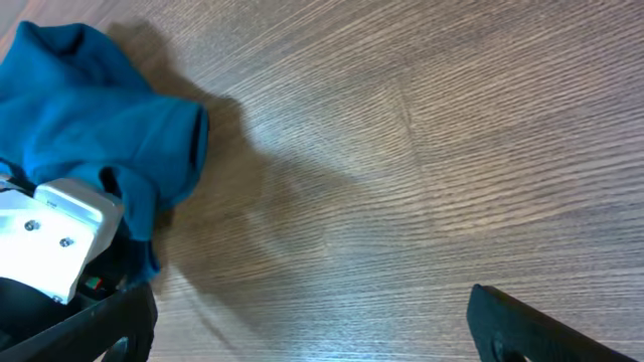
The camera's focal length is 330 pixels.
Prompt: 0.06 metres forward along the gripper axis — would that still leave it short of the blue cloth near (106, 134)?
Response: Yep.

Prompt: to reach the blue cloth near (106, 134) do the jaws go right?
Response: Nope.

